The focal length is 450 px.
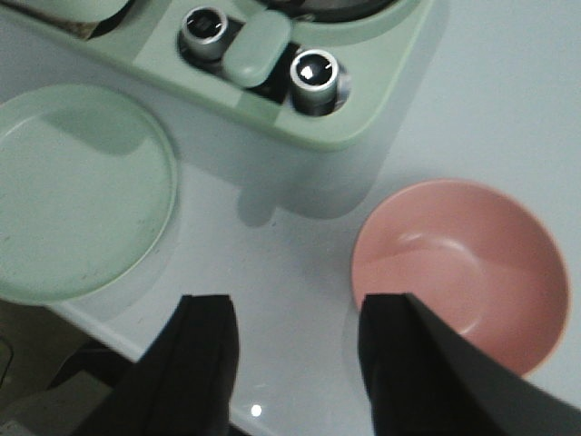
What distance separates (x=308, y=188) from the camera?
0.37 m

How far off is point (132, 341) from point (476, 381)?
31.5 cm

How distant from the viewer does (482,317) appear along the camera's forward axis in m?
0.32

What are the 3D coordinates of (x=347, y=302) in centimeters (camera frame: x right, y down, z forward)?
(4.6, 7.2, 34.2)

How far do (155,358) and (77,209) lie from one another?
317mm

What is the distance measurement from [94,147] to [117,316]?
142 mm

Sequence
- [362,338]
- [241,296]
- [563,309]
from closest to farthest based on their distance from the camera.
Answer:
[362,338]
[563,309]
[241,296]

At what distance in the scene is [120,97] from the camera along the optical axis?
37.1 cm

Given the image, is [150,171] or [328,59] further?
[150,171]

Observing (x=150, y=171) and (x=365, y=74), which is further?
(x=150, y=171)

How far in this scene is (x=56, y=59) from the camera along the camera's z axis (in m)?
0.41

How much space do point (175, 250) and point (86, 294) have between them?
0.07 meters

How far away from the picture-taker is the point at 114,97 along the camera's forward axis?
0.37 metres

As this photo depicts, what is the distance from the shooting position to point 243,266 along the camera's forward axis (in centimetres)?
35.3

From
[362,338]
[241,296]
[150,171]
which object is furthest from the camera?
[150,171]

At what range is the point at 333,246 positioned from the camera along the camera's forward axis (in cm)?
35.5

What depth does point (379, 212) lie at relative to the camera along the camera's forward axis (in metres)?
0.30

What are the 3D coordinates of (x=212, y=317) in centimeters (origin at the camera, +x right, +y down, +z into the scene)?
(-1.6, 2.4, 9.8)

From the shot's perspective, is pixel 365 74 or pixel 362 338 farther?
pixel 365 74

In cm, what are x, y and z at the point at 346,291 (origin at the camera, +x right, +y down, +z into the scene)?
(4.5, 6.4, 34.5)

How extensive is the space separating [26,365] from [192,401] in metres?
1.28

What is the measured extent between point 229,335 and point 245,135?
0.984 feet

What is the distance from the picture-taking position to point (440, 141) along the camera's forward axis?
0.37 m
